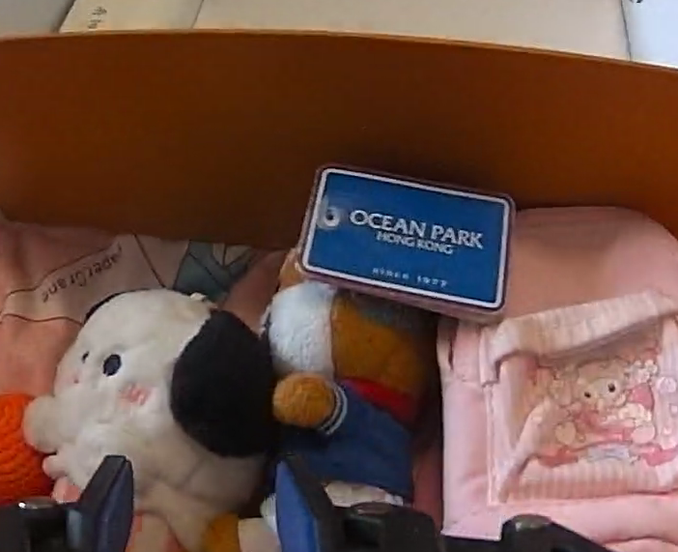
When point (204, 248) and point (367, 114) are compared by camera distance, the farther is point (204, 248).
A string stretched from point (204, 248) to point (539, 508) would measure 18.6 centimetres.
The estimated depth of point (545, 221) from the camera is 23.2 centimetres.
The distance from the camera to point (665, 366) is 18.5 centimetres.
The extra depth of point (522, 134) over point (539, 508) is 4.0 centimetres.
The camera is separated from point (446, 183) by 23.7 centimetres.
